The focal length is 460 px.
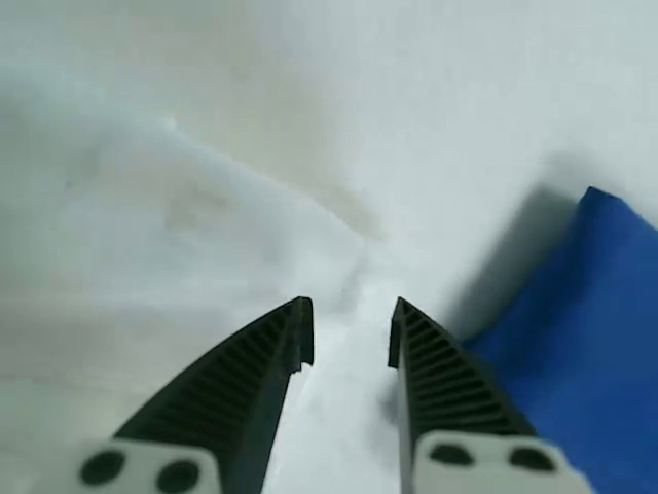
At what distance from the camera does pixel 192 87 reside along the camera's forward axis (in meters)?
0.154

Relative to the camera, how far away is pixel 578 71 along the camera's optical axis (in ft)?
0.516

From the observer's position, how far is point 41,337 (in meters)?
0.176

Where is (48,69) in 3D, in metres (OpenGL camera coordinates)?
(-0.095, 0.058, -0.151)

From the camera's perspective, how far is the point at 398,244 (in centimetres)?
17.2

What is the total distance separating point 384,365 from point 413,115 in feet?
0.316

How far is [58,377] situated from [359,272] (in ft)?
0.408

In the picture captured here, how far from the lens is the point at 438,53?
154 millimetres

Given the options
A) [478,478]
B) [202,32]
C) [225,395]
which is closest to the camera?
[478,478]

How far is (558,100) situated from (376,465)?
0.525ft

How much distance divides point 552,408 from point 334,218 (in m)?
0.098

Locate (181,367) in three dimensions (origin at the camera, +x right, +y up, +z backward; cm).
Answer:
(-6.2, -4.7, -18.2)

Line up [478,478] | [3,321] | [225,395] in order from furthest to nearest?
[3,321] → [225,395] → [478,478]

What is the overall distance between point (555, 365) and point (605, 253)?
4.0cm

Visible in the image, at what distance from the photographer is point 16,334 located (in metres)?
0.176

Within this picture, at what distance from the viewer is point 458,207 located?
169 mm

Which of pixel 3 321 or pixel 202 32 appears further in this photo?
pixel 3 321

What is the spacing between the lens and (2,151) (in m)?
0.158

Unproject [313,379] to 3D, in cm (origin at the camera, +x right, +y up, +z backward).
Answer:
(-1.1, -5.3, -18.6)

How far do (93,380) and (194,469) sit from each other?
0.438 ft

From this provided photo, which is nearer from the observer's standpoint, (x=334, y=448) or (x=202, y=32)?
(x=202, y=32)

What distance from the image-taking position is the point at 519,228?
17.2cm

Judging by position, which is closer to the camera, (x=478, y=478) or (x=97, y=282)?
(x=478, y=478)
